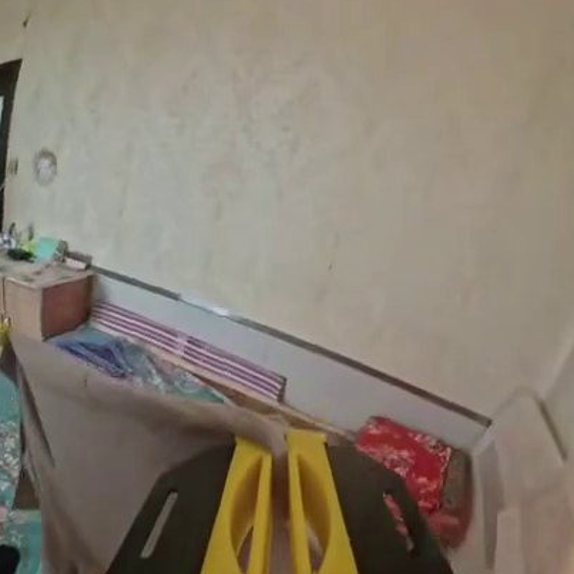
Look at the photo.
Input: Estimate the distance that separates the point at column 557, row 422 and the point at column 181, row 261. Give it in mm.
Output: Around 2075mm, point to point.
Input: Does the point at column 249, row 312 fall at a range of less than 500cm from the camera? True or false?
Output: True.
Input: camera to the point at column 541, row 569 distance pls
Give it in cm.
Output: 75.3cm.
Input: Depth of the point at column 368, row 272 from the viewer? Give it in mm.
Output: Looks like 1954mm.
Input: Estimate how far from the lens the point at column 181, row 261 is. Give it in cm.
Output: 231.4cm or so.
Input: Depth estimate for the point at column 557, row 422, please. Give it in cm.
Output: It's about 140.9cm away.
